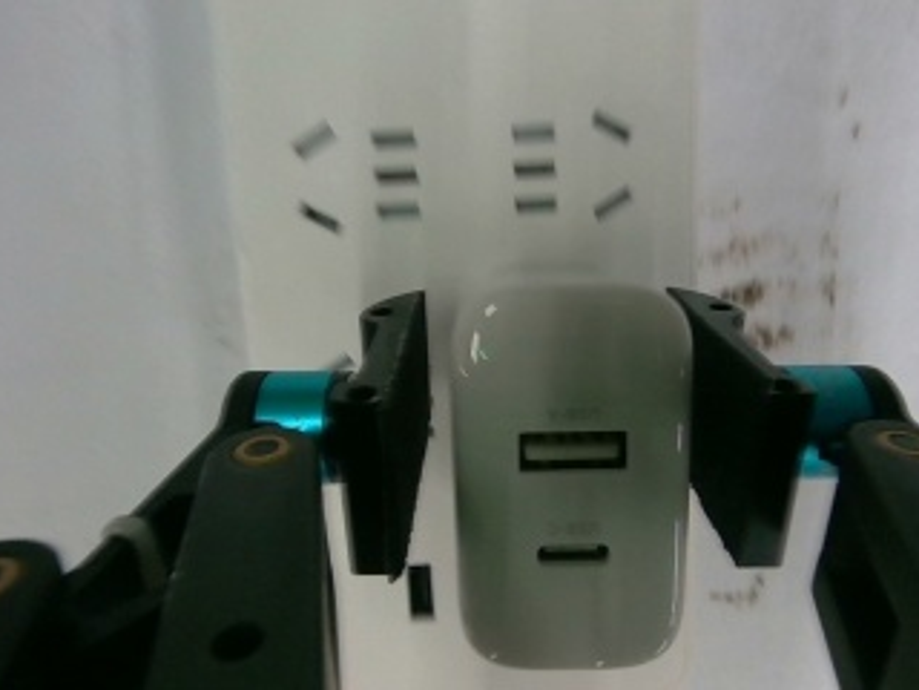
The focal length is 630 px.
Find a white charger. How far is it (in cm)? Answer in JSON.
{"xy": [572, 357], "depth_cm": 8.4}
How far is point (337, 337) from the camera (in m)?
0.118
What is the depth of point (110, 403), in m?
0.147
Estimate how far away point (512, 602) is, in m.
0.088
